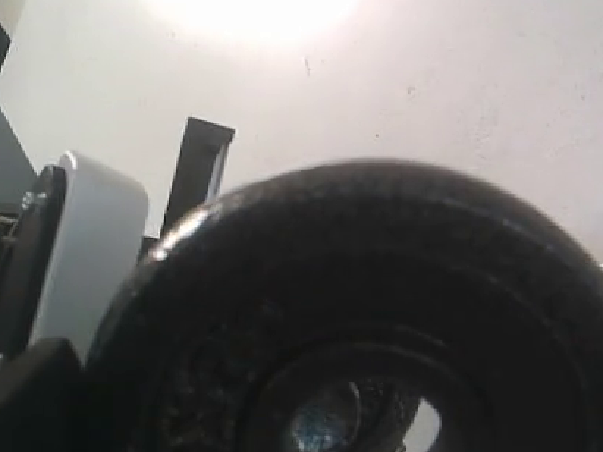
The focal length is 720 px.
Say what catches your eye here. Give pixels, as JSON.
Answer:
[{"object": "black plate", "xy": [376, 395]}]

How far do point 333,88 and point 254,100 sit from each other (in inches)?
3.55

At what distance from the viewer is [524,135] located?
40.3 centimetres

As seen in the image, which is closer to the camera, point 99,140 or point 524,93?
point 524,93

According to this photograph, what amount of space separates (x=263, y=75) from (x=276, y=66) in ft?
0.053

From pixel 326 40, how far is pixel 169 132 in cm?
20.2

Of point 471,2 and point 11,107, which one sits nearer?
point 471,2

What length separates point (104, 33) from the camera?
0.837 m

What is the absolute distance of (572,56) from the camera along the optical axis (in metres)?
0.395

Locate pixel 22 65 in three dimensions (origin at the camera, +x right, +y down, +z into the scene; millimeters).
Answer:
(-375, -217, 1012)

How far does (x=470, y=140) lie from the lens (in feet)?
1.401

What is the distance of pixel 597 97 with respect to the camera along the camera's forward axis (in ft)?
1.244

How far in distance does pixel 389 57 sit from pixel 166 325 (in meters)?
0.418

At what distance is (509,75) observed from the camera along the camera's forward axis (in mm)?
419

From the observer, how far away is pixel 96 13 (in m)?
0.870

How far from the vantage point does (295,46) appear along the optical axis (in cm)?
57.0

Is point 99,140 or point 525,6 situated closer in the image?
point 525,6

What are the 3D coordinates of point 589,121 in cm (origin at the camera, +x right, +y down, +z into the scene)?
(15.3, -5.6, 37.9)
